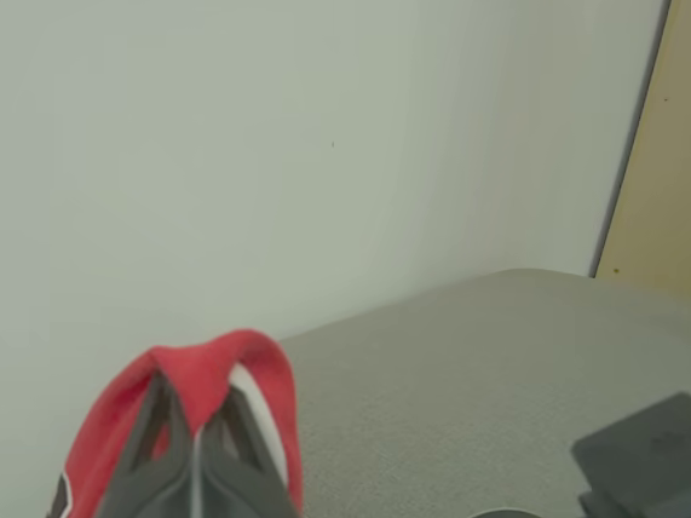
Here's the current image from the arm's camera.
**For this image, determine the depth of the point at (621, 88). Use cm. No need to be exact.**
160 cm

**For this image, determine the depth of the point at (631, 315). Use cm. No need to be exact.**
102 cm

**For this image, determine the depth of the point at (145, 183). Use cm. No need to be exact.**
59 cm

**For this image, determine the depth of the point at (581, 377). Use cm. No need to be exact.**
74 cm

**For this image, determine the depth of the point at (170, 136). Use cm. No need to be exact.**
60 cm

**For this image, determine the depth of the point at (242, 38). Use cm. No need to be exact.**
64 cm

